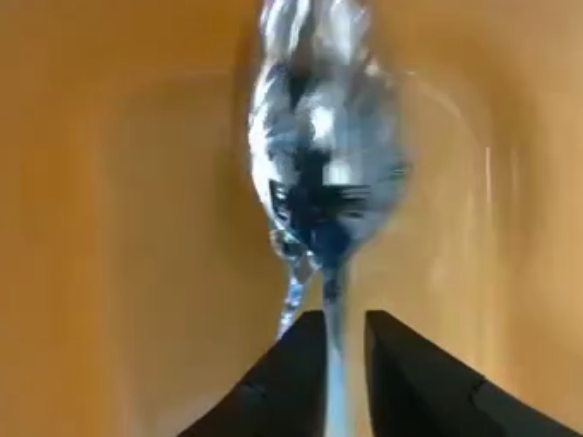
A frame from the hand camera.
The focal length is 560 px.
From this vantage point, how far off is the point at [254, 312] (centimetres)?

around 15 centimetres

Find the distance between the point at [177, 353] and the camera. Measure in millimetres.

around 149 millimetres

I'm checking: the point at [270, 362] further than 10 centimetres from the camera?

no

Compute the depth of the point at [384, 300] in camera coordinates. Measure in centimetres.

around 15 centimetres

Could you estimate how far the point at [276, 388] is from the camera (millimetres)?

around 71 millimetres

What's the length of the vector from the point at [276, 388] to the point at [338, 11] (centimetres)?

around 7 centimetres

